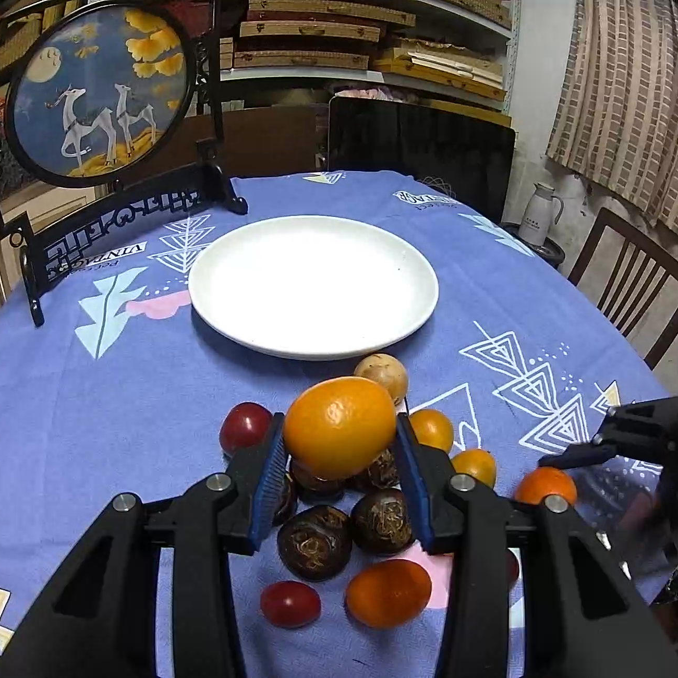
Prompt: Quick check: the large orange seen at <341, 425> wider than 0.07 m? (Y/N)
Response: N

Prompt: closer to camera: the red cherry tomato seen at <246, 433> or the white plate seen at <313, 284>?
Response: the red cherry tomato

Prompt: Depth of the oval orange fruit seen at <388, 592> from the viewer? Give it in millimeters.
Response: around 117 mm

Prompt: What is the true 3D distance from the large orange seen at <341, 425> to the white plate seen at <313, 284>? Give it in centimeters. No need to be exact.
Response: around 27 cm

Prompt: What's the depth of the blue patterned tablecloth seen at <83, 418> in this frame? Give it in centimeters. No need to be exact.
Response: around 21 cm

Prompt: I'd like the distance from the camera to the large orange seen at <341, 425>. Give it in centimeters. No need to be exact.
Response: around 9 cm

